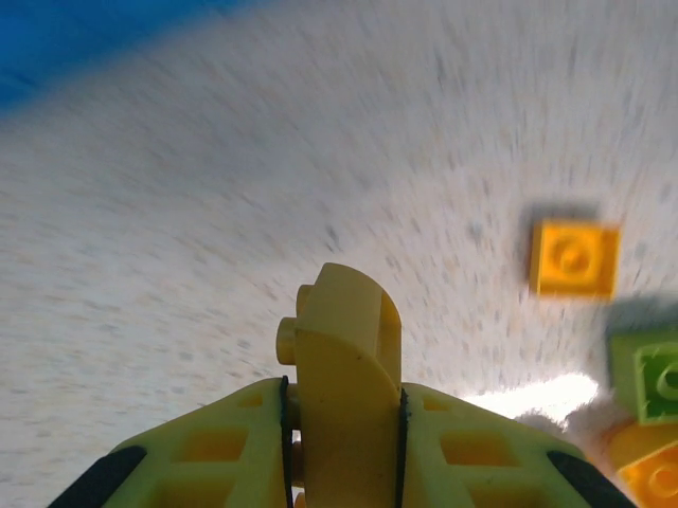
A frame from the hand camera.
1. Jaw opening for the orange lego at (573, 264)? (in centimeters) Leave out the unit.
3.4
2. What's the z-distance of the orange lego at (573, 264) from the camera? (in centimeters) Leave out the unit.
17.4
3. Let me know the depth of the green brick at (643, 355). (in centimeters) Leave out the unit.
16.6
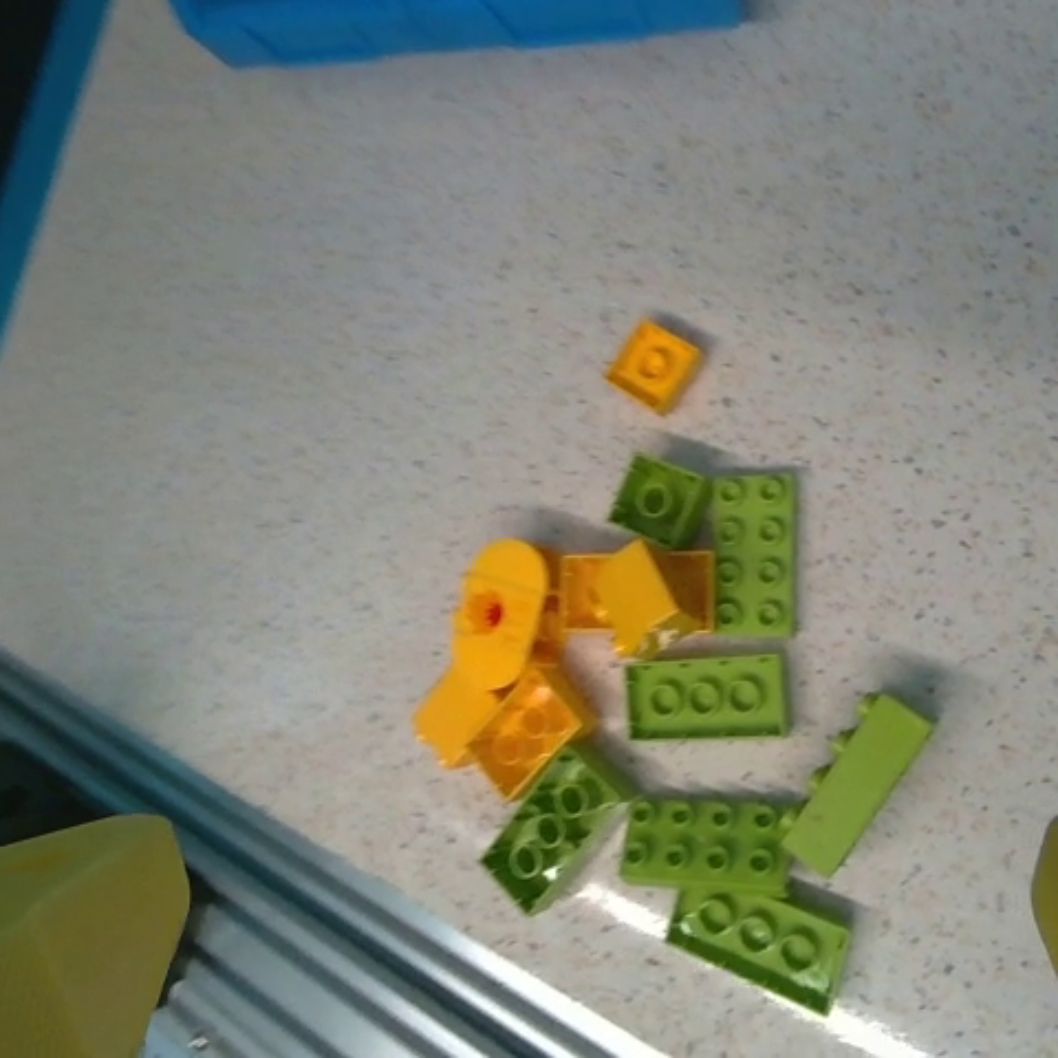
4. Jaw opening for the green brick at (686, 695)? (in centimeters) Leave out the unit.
3.1
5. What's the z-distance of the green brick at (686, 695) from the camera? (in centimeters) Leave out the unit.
33.7
